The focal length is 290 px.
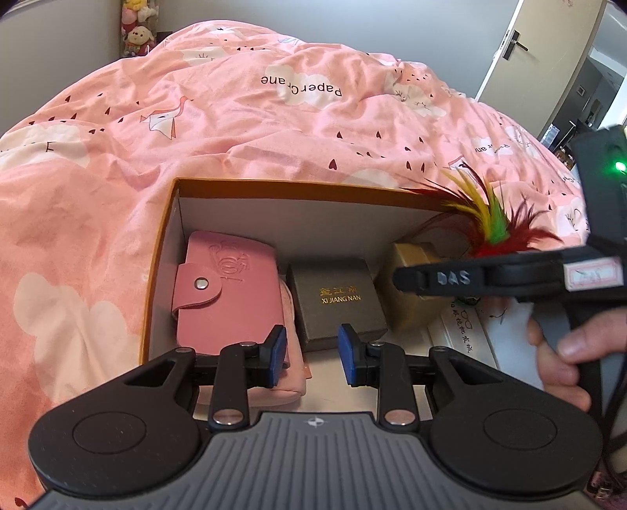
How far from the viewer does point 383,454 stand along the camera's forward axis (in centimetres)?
4.9

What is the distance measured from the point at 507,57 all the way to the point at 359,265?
2211 millimetres

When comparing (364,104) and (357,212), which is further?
(364,104)

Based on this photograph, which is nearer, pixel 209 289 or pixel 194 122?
pixel 209 289

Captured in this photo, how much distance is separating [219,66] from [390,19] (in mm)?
1611

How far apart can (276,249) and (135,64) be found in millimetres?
606

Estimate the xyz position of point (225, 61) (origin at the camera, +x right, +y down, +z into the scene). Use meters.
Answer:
(-0.190, -0.428, 0.498)

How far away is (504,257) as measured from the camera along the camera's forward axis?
0.390ft

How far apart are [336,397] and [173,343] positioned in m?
0.140

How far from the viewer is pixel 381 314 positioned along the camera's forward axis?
0.814ft

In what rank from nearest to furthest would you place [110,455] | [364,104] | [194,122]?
[110,455] < [194,122] < [364,104]

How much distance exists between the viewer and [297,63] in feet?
1.743

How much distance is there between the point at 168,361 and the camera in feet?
0.280

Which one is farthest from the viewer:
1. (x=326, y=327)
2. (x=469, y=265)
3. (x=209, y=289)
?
(x=326, y=327)

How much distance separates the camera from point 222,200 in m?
0.199

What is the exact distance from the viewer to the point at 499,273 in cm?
12.0

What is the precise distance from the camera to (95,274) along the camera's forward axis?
20.8cm

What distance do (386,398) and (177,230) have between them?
0.178 meters

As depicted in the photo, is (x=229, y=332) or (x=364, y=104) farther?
(x=364, y=104)

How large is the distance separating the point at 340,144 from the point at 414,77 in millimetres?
620

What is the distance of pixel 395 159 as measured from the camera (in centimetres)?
38.7

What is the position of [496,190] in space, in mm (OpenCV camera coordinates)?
(311, -121, 421)

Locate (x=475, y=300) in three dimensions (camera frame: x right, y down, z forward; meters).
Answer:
(0.167, 0.040, 0.270)
